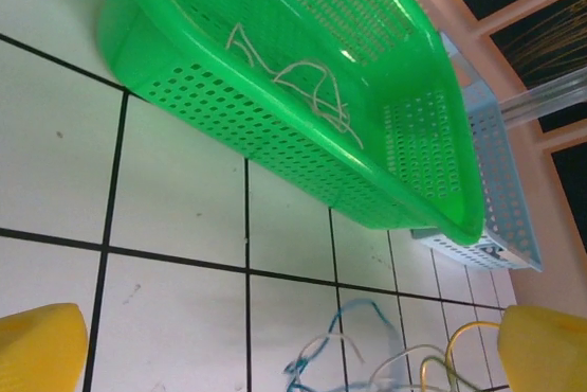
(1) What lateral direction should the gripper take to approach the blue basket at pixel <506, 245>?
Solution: right
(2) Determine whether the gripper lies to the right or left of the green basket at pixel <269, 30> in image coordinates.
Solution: right
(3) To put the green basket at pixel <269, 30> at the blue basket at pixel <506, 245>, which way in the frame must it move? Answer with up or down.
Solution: down
